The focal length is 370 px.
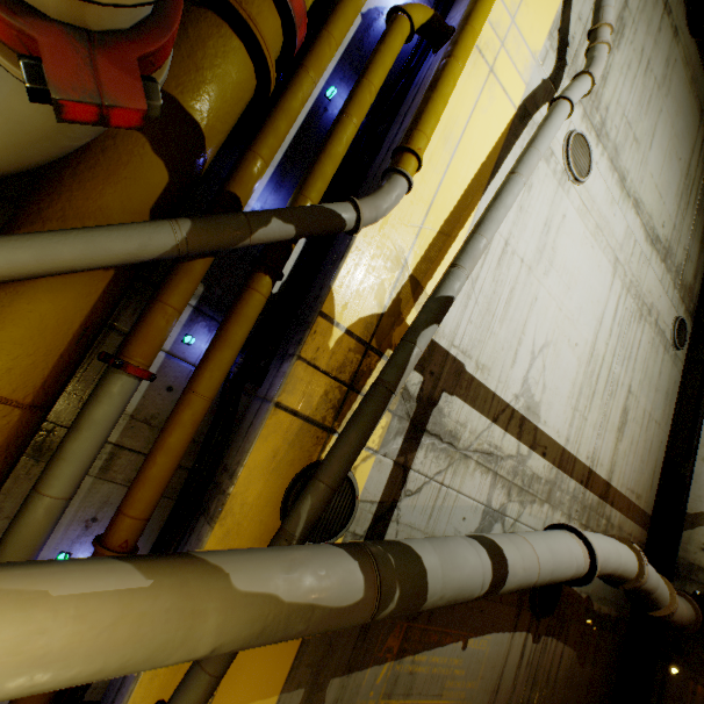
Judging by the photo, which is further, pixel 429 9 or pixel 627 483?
pixel 627 483

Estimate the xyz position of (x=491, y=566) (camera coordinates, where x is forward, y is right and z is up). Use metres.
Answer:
(3.10, 1.17, -1.80)

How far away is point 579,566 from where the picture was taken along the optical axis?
391 centimetres

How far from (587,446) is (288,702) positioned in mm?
5904

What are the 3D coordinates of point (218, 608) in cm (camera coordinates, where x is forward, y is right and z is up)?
(183, -67, -129)

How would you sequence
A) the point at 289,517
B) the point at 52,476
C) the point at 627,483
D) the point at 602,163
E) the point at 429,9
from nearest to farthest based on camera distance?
the point at 52,476, the point at 289,517, the point at 429,9, the point at 602,163, the point at 627,483

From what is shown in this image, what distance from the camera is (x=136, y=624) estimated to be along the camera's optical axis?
1.62 meters

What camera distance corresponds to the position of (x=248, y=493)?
10.3 feet

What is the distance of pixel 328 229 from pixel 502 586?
3362 millimetres

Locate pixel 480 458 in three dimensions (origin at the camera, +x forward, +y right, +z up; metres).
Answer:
(4.89, 1.68, -1.40)

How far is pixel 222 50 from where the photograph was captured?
107 inches

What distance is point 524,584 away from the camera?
11.1 feet

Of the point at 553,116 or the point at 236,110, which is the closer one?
the point at 236,110

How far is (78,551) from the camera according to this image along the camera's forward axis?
9.30 feet

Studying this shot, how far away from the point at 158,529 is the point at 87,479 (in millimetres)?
726

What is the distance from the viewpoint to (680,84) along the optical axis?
871cm

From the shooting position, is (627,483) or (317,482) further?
(627,483)

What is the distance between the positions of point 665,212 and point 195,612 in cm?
1100

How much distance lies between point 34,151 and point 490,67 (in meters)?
5.29

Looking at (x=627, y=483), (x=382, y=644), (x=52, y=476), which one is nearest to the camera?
(x=52, y=476)

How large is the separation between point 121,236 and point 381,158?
3014 mm

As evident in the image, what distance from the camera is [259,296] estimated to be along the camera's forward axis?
321 centimetres

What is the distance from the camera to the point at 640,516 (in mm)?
7991
